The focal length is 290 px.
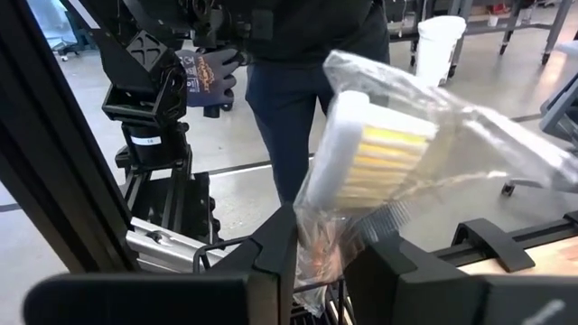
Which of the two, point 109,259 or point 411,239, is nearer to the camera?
point 109,259

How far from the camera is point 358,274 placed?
80mm

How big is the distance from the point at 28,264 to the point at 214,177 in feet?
3.283

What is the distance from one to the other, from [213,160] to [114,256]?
1972 millimetres

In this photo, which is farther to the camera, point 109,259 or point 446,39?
point 446,39

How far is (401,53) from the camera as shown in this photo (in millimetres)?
3459

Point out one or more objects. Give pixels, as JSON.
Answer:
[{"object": "toothbrush", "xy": [370, 154]}]

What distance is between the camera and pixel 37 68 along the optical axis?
0.372ft

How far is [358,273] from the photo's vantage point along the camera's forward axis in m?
0.081

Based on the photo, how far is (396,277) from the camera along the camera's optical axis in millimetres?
59

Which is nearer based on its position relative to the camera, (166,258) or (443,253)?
(166,258)

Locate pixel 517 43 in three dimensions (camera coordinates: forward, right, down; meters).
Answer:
(3.758, 2.954, -1.544)

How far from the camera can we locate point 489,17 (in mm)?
3388

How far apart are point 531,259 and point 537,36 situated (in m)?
5.134

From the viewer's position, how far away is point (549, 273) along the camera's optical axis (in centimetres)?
24.6

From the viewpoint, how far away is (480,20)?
339.1 cm

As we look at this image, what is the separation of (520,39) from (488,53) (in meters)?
0.779

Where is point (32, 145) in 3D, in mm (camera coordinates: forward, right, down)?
(110, -97, -7)
